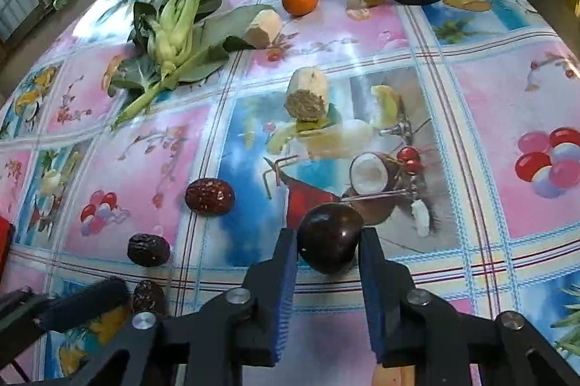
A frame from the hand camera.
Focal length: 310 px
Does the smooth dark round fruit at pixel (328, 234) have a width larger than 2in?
no
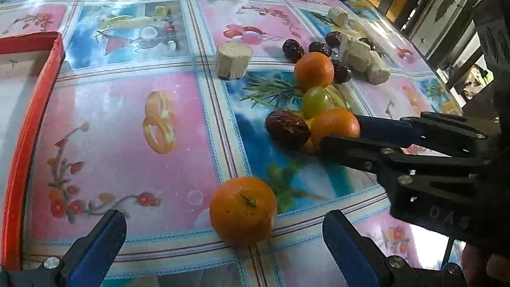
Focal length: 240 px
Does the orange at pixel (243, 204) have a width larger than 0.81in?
yes
